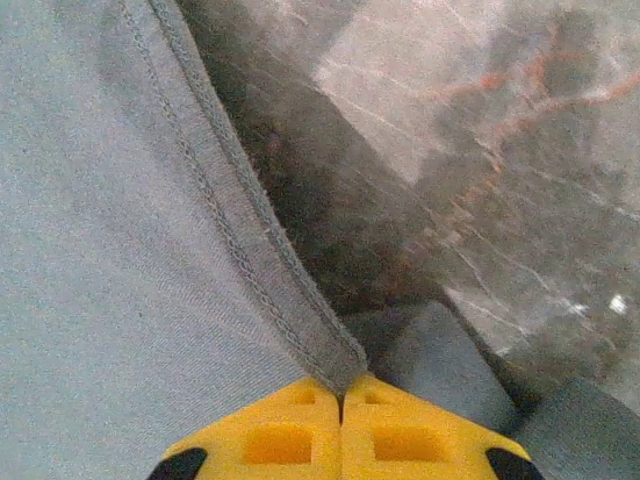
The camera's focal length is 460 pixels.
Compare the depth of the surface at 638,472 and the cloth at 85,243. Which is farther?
cloth at 85,243
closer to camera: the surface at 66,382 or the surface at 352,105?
surface at 352,105
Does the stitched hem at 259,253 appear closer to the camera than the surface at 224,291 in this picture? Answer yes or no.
Yes
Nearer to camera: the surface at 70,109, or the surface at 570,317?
surface at 570,317
